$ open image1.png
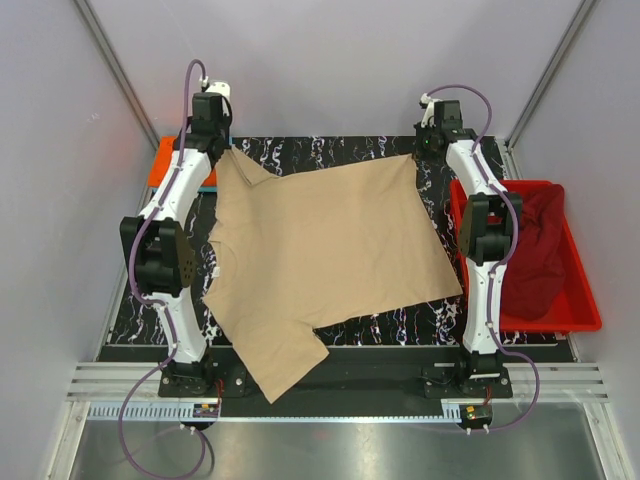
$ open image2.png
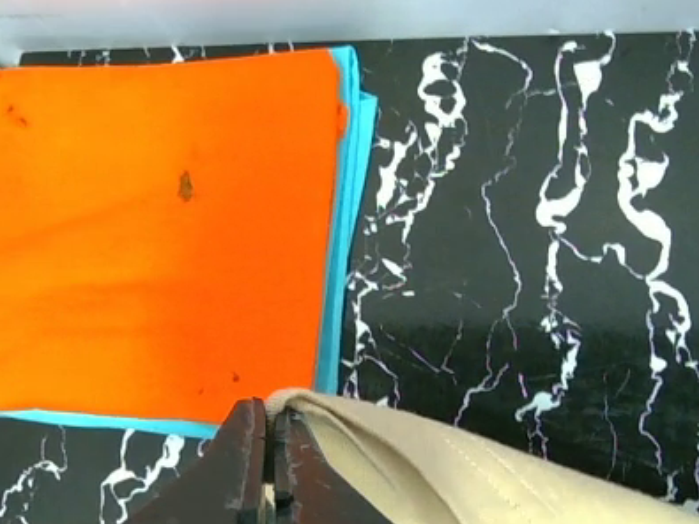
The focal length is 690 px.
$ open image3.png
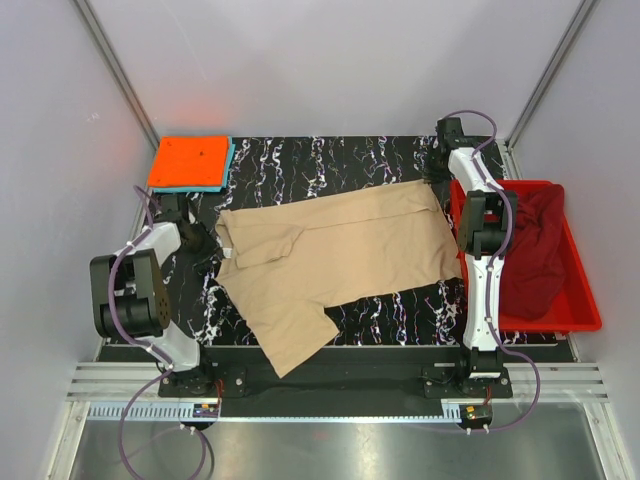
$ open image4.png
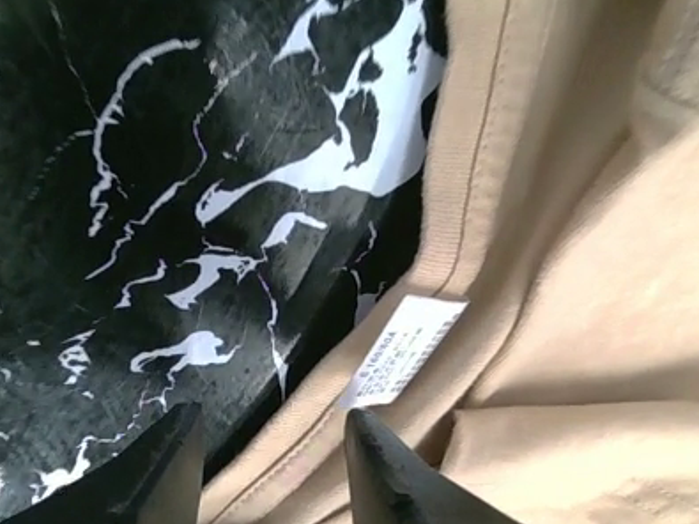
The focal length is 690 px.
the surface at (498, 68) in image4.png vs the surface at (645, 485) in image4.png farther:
surface at (645, 485) in image4.png
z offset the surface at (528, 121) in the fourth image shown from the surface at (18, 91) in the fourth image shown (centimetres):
3.0
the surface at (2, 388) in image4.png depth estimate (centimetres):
13.6
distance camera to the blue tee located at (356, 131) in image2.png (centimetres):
38.8
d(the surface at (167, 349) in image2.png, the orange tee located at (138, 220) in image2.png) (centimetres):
7.4
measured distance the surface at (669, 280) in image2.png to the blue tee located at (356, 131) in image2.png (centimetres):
17.6
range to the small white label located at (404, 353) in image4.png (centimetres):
15.7
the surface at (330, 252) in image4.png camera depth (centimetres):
15.2
